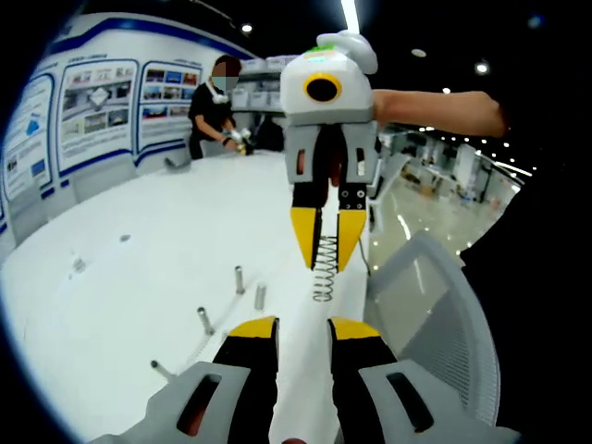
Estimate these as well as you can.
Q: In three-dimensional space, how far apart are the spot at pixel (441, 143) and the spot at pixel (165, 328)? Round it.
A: 648 cm or so.
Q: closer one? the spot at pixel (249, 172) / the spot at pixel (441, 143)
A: The spot at pixel (249, 172) is closer to the camera.
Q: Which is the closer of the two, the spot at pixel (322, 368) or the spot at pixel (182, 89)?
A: The spot at pixel (322, 368), it seems.
